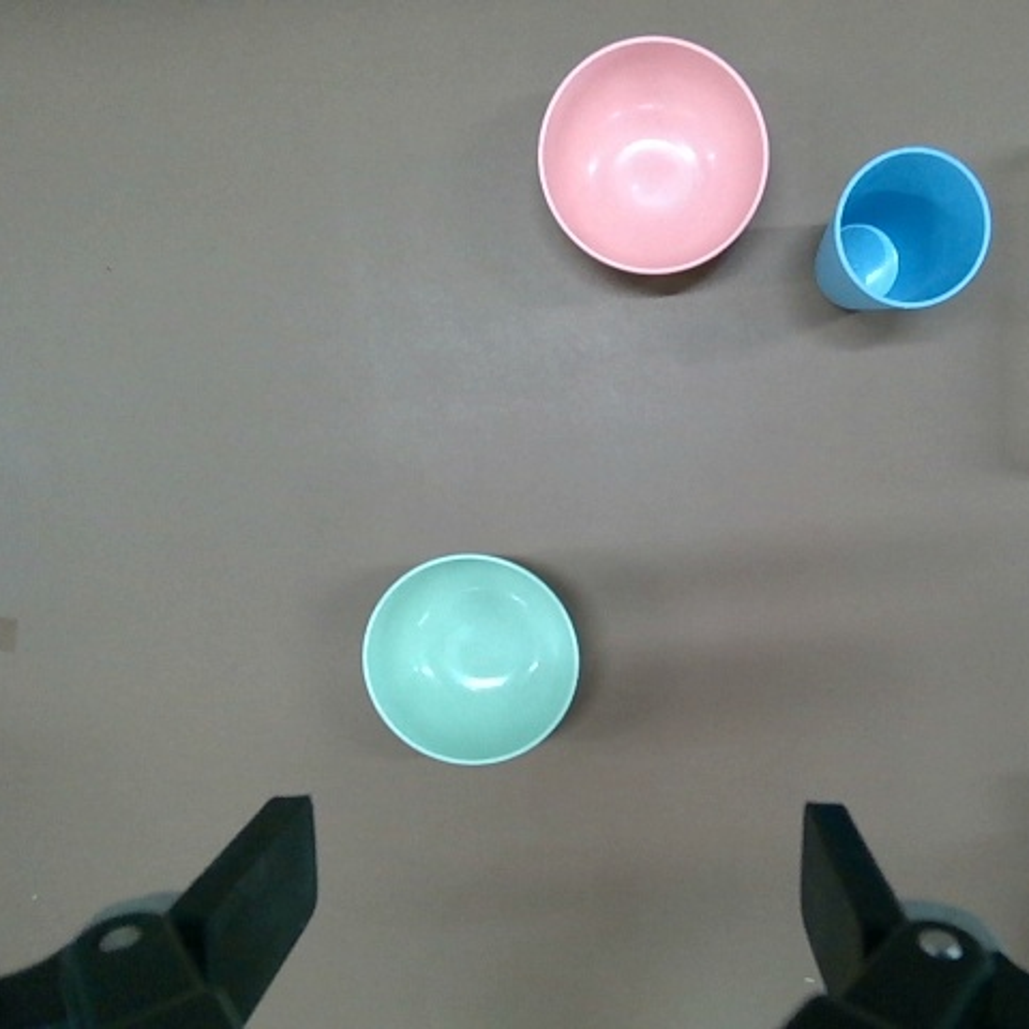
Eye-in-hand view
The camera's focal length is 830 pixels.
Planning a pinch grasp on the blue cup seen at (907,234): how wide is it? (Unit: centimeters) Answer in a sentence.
Width-wise, the blue cup seen at (907,234) comes in at 8.7 cm.
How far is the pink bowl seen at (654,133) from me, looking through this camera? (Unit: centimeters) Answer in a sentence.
The range from the camera to the pink bowl seen at (654,133) is 51.9 cm.
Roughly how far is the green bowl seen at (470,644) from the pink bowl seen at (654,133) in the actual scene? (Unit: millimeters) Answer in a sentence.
The distance separating the green bowl seen at (470,644) and the pink bowl seen at (654,133) is roughly 350 mm.
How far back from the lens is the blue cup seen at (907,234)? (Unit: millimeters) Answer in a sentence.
The blue cup seen at (907,234) lies at roughly 515 mm from the camera.
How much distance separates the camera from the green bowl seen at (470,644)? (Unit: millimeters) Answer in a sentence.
Measured from the camera, the green bowl seen at (470,644) is 556 mm away.
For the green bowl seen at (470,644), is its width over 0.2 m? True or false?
false
